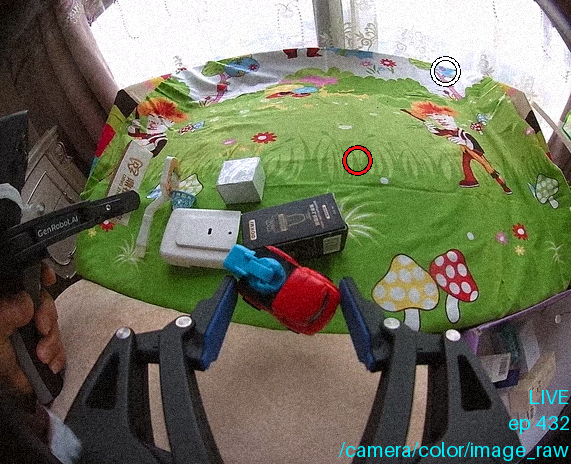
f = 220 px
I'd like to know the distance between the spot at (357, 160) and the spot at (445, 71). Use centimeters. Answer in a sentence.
The spot at (357, 160) and the spot at (445, 71) are 52.1 centimeters apart.
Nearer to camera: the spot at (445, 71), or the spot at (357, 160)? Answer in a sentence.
Of the spot at (445, 71) and the spot at (357, 160), the lower depth value goes to the spot at (357, 160).
